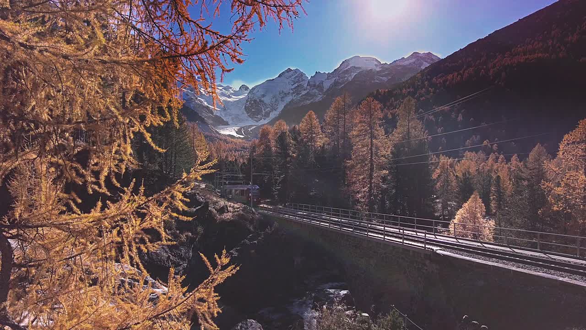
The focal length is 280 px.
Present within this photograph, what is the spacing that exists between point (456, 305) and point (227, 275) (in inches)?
442

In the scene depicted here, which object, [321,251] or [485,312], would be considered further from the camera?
[321,251]

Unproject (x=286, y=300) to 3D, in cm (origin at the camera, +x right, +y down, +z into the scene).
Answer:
(-40, 870, 1802)

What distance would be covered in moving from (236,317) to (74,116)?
18.1 m

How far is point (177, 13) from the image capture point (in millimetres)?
2229

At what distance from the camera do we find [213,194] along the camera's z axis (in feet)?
125

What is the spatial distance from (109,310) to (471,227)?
38.0 metres

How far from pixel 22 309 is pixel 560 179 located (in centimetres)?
2956

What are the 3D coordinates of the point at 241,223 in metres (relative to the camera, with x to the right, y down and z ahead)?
(-5.43, 6.15, 29.41)

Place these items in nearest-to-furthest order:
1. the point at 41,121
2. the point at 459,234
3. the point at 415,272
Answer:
the point at 41,121 < the point at 415,272 < the point at 459,234

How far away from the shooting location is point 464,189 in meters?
59.7

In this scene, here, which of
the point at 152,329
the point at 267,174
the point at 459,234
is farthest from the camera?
the point at 267,174

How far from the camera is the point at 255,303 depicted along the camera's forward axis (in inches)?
746

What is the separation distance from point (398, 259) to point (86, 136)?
15.4 m

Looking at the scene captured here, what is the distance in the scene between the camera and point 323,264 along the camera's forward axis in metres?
21.6

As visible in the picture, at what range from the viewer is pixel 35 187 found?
2354 millimetres

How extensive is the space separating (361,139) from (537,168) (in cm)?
2034

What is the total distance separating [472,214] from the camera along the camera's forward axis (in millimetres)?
33562

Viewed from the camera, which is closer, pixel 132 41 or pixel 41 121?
pixel 41 121

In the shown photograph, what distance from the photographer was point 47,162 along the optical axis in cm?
228

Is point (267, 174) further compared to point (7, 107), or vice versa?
point (267, 174)

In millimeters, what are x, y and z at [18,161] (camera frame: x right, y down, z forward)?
(-2007, -28, 2053)

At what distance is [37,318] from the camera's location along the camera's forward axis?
230 centimetres
